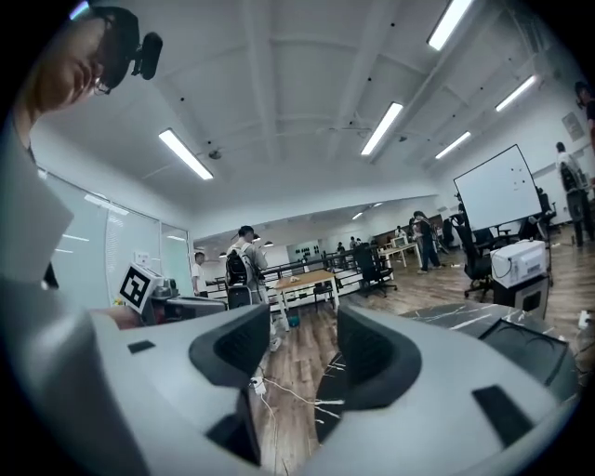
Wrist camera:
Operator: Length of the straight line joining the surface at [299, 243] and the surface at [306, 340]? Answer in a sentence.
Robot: The direct distance between the surface at [299, 243] and the surface at [306, 340] works out to 321cm.
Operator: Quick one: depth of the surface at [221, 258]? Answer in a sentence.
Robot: From the viewpoint of this photo, the surface at [221, 258] is 439cm away.
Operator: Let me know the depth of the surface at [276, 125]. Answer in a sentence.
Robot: The image puts the surface at [276, 125] at a depth of 249cm.
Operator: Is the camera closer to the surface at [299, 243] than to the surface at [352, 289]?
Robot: no
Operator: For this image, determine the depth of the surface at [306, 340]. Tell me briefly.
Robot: Measured from the camera, the surface at [306, 340] is 169cm away.
